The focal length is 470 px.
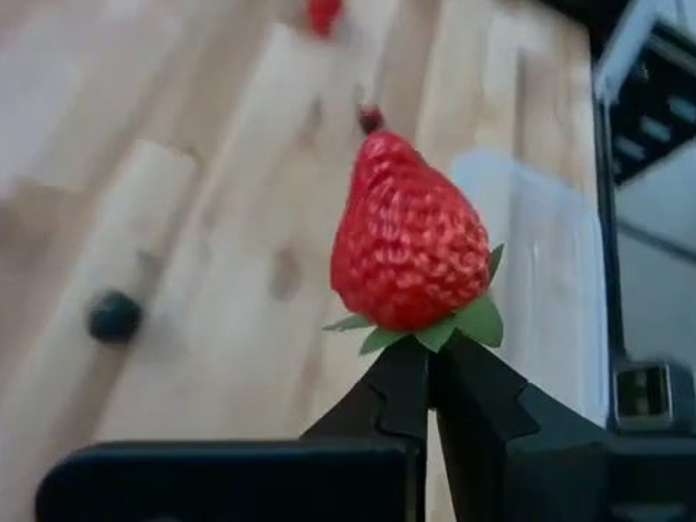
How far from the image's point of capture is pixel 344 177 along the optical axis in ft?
1.115

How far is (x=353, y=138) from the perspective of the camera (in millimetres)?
357

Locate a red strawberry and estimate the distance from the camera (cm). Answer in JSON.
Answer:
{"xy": [409, 229], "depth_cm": 8.7}

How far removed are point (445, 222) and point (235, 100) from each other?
0.944 feet

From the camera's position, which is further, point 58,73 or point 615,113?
point 615,113

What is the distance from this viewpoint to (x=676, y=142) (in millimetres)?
619

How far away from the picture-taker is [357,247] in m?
0.094

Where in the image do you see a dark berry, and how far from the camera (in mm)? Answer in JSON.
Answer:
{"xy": [113, 318], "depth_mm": 242}

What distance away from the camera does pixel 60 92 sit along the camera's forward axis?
0.300 m

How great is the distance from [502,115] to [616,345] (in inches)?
8.86

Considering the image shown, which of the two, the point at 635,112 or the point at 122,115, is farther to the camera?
the point at 635,112

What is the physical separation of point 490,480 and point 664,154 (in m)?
0.753

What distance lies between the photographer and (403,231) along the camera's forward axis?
3.44 inches

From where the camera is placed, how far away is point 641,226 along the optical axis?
1.724 m

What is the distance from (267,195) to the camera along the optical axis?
0.316m

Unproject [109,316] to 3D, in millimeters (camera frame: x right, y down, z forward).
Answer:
(-116, 28, 242)

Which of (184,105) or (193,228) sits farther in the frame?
(184,105)

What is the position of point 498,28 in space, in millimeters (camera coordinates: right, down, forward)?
(155, -240, 472)

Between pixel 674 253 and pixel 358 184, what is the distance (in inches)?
81.57
